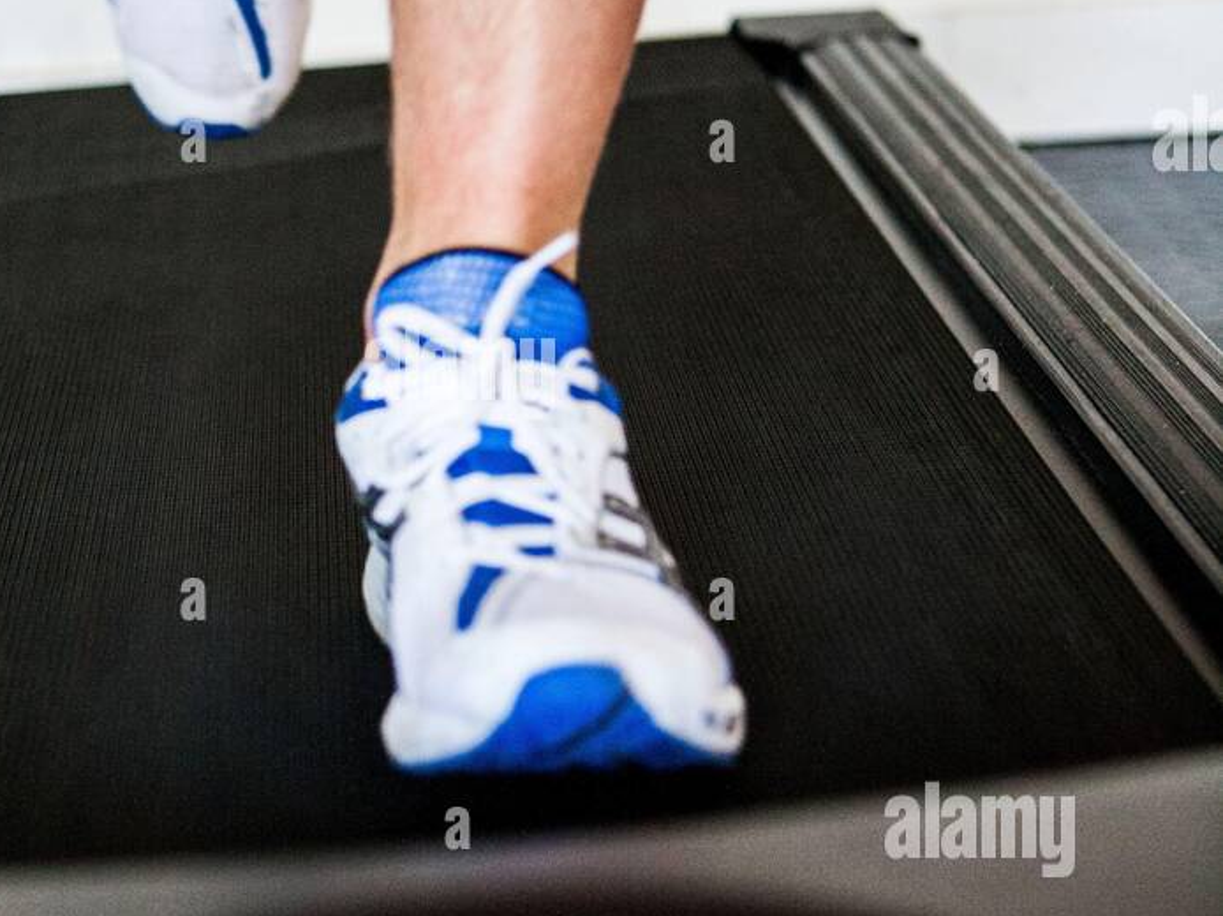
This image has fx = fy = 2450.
How much distance separates the camera from the white shoelace near (494, 397)? In centimetres, please. No need to be exact. ~80 cm
What depth would a depth sensor at the camera report for the shoe sole near (582, 730)? In centimetres, please. No need to be exact. ~73 cm
